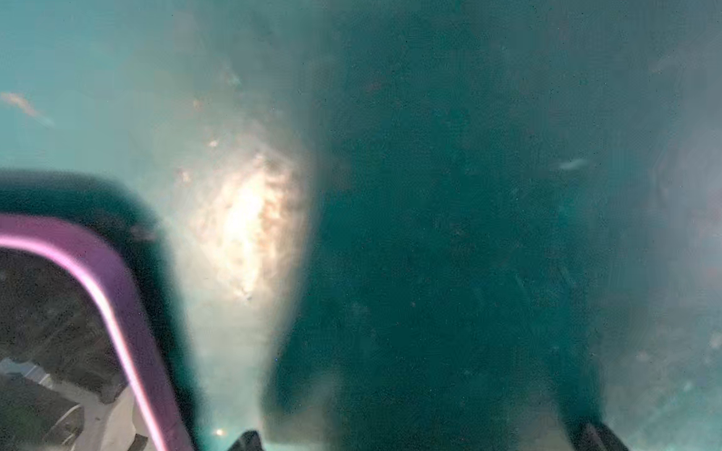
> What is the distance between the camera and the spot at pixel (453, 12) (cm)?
5.9 cm
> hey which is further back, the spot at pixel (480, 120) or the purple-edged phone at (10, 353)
The purple-edged phone at (10, 353)
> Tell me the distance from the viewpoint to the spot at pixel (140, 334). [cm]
8.8 cm
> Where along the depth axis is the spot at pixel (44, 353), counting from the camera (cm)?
9.5 cm
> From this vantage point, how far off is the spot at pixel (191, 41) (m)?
0.068 m
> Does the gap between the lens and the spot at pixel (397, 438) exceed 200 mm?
No
